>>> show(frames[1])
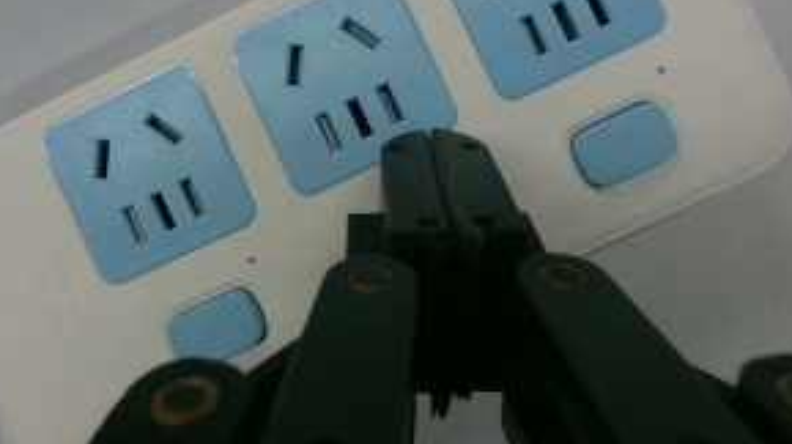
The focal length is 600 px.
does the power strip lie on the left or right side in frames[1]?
Right
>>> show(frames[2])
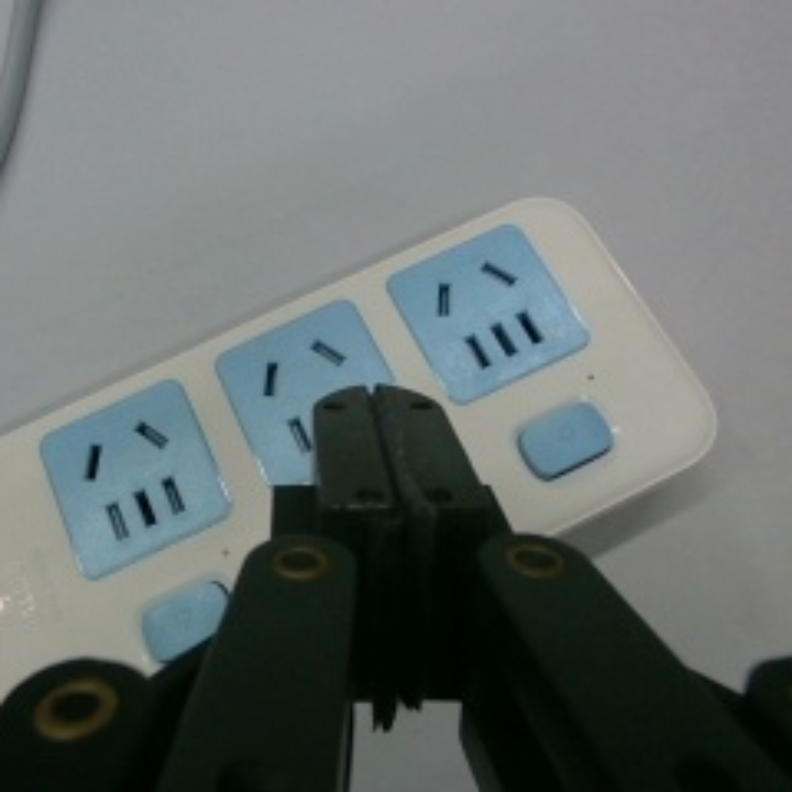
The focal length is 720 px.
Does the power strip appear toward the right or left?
Left
